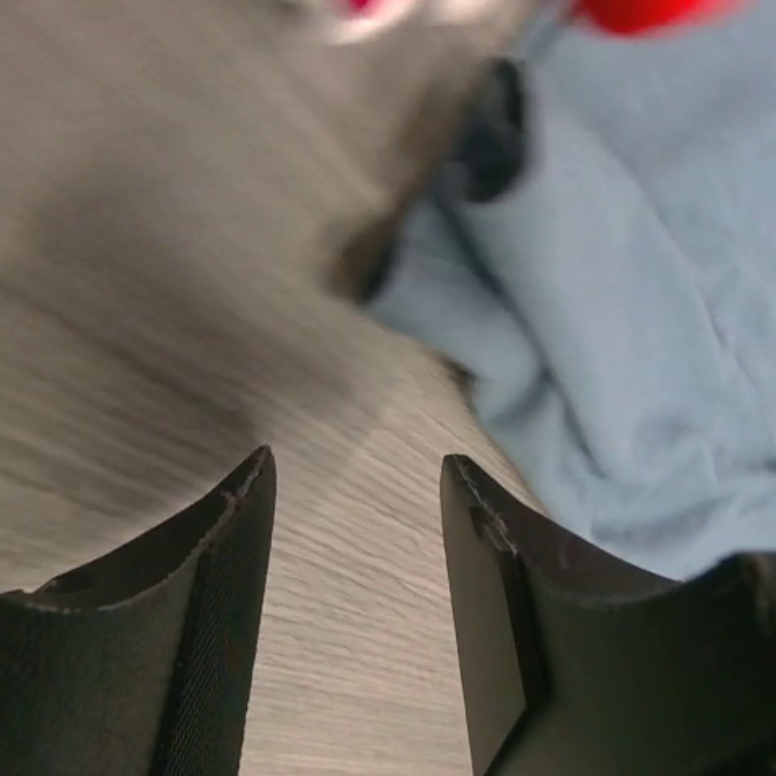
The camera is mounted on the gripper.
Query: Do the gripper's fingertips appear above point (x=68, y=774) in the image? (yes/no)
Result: Yes.
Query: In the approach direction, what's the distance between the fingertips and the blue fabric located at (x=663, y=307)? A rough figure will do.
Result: 3 in.
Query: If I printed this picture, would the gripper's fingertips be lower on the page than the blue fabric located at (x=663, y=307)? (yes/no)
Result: Yes.
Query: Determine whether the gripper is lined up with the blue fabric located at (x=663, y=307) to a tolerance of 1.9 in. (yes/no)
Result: No.
